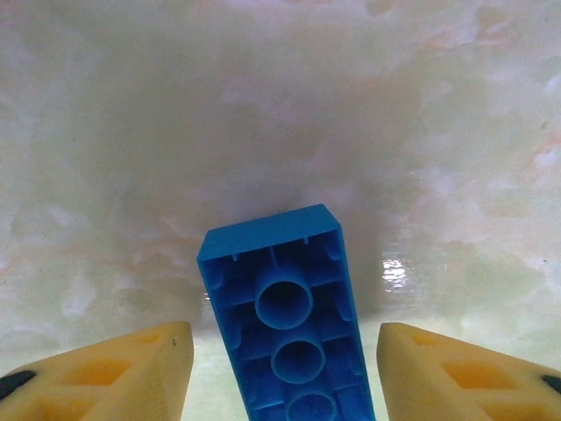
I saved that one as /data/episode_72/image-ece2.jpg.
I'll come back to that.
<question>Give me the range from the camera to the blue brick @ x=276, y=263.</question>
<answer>~0.080 meters</answer>
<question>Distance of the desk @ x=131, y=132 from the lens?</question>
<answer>~0.087 meters</answer>
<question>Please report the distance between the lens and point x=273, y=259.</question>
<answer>~0.079 meters</answer>
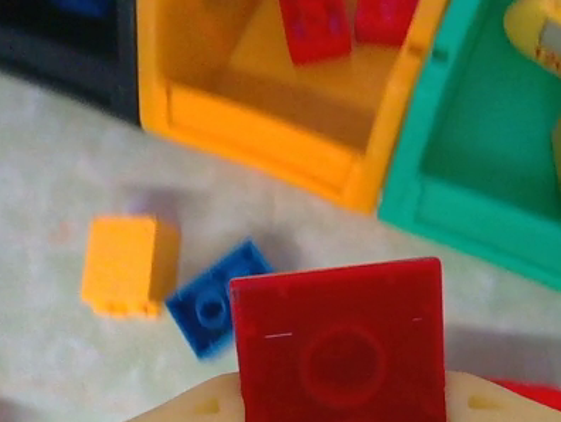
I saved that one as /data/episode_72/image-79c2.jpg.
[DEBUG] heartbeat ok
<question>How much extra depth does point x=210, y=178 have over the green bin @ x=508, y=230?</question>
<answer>~0.076 meters</answer>
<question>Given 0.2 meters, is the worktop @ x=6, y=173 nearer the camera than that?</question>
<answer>No</answer>
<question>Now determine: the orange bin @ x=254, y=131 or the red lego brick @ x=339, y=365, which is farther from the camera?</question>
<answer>The orange bin</answer>
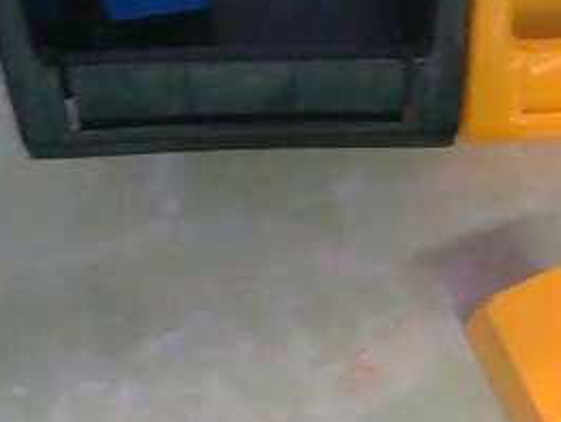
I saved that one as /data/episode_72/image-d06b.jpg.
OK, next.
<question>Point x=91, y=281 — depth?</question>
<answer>~0.258 meters</answer>
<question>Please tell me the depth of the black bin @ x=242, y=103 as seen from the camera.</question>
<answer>~0.239 meters</answer>
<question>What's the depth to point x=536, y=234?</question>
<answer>~0.259 meters</answer>
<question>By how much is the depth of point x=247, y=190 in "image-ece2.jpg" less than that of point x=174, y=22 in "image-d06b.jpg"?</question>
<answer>0.191 meters</answer>
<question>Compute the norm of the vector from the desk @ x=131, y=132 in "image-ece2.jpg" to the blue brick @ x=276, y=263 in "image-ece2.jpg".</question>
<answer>~0.049 meters</answer>
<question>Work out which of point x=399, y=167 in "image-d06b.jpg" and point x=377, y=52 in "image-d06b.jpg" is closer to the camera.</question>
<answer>Point x=377, y=52 in "image-d06b.jpg"</answer>
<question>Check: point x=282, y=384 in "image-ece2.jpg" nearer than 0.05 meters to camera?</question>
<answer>No</answer>
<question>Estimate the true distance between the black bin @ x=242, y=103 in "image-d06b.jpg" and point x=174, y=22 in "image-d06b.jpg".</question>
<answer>~0.059 meters</answer>
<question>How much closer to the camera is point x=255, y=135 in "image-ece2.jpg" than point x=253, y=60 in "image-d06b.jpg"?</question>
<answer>0.142 meters</answer>
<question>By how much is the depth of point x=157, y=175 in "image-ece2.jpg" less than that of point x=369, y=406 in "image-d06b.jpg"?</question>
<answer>0.151 meters</answer>
